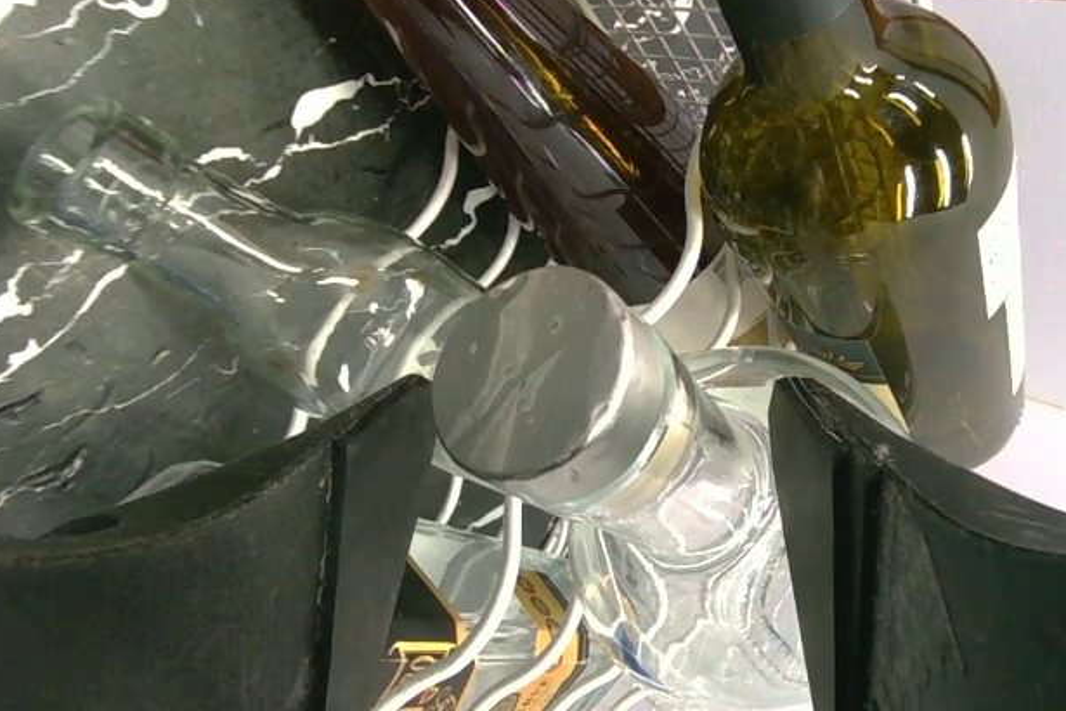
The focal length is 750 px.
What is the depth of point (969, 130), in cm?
16.8
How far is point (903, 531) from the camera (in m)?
0.08
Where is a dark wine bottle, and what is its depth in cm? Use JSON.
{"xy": [858, 143], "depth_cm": 15.9}
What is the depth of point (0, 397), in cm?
18.3
